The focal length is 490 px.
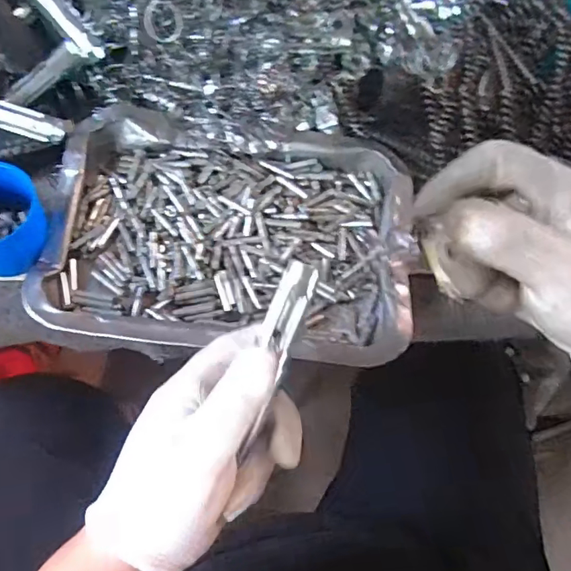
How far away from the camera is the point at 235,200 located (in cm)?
37.4

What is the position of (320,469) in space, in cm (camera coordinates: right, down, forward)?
(4.0, 21.3, 55.2)

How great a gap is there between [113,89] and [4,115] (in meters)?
0.083

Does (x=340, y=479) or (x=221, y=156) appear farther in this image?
(x=340, y=479)

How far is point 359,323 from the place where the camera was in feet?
1.127

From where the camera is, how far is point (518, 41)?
0.405 metres

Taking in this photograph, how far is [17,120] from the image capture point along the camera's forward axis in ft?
1.165

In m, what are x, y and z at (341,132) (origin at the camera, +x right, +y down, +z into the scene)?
(0.042, -0.119, 0.403)

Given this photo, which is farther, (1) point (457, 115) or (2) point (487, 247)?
(1) point (457, 115)

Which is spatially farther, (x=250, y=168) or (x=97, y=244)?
(x=250, y=168)

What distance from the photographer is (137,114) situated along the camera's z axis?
0.382 metres

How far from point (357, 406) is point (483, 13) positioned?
42.2 cm

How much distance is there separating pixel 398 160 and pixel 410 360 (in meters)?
0.292

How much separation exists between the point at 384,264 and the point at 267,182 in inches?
4.37

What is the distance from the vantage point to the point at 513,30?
0.408 meters

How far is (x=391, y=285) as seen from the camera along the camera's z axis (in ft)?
1.124

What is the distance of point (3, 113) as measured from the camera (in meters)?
0.356

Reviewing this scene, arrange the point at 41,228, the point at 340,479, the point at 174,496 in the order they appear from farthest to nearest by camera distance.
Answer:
1. the point at 340,479
2. the point at 41,228
3. the point at 174,496

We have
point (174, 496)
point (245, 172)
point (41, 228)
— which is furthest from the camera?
point (245, 172)

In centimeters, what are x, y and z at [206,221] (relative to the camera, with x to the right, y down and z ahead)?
(-5.9, -4.7, 36.4)

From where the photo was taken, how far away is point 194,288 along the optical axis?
0.344 metres

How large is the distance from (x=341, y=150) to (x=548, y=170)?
0.609 ft

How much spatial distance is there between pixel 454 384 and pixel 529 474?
0.390ft
